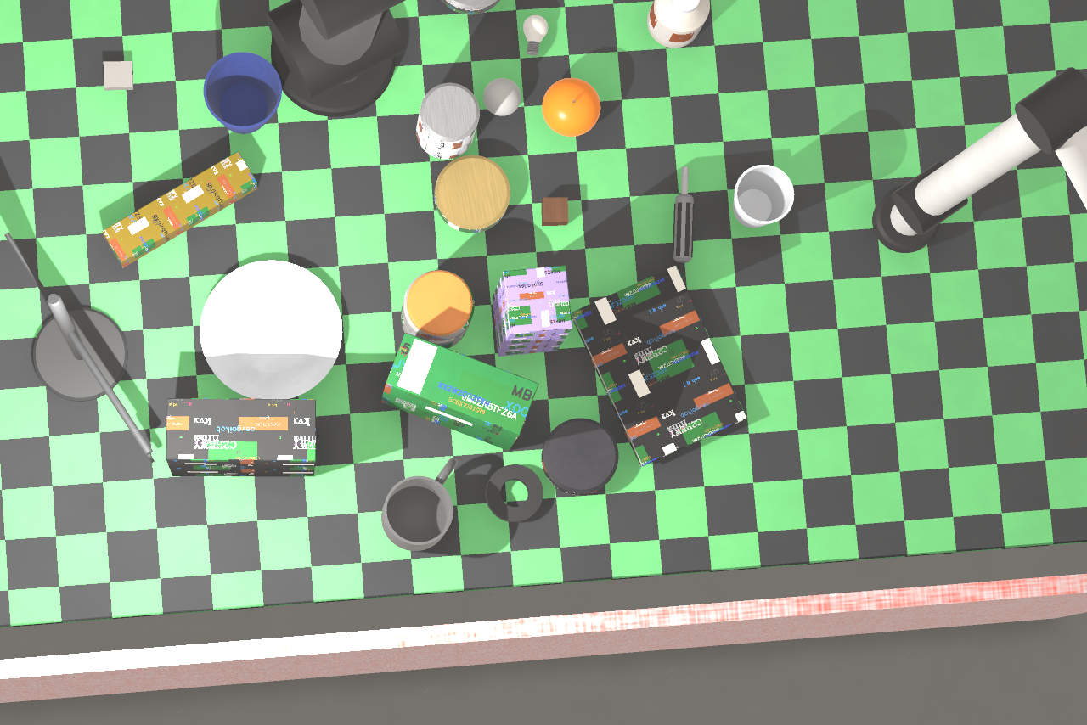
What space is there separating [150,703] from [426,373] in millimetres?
1033

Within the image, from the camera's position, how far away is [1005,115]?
4062mm

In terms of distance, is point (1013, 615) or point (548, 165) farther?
point (1013, 615)

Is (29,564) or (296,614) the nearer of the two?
(29,564)

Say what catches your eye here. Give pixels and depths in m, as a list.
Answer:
- can (579, 457): 3.945 m
- ball (502, 97): 3.978 m

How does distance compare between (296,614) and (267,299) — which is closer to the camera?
(267,299)

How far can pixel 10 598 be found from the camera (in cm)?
391.6

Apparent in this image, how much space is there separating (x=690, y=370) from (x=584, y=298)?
14.7 centimetres

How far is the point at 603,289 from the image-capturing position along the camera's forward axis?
4.005 m

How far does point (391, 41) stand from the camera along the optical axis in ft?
12.653

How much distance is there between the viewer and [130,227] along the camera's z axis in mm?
3925

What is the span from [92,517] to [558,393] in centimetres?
54.0

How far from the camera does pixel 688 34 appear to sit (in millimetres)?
3973

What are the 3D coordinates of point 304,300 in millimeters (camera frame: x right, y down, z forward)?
(-269, -69, 3971)

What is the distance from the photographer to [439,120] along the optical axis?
3889mm

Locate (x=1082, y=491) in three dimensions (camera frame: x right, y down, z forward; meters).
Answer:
(0.613, 0.146, 4.018)

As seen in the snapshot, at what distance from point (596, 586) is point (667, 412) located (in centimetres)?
76.8

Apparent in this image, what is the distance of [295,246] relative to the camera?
3985 millimetres
